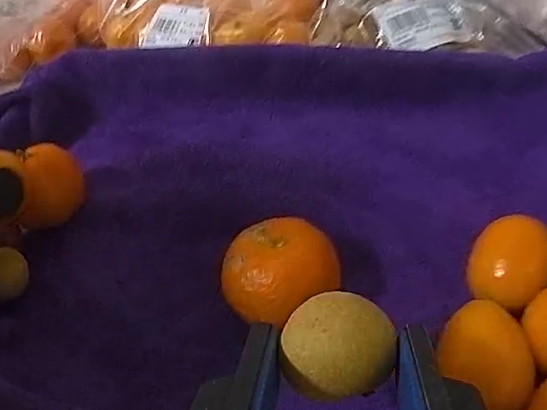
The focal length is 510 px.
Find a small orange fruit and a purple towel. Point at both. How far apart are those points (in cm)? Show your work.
Small orange fruit: pixel (278, 265), depth: about 16.7 cm
Purple towel: pixel (399, 152), depth: about 24.7 cm
Difference in the image plane: about 6.7 cm
Depth difference = 24.7 - 16.7 = 8.0 cm
Total distance = sqrt(difference in the image plane^2 + depth difference^2) = sqrt(6.7^2 + 8.0^2) = 10.4 cm
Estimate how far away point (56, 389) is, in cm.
16.6
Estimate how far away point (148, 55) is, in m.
0.276
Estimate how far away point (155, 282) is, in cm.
20.0
